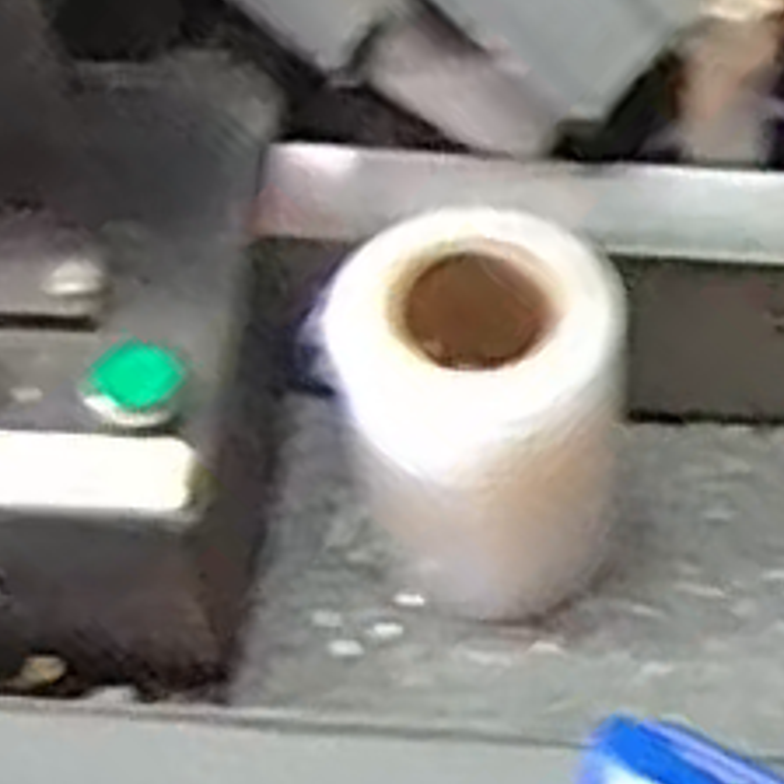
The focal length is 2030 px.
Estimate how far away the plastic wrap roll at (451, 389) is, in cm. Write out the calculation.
Edges: (470, 206), (470, 618)
Actual size ~ 12.5 cm
Size in pixels = 618 - 206 = 412 px
Distance from the camera = focal length * actual size / size in pixels = 2030 * 12.5 / 412 = 61.6 cm
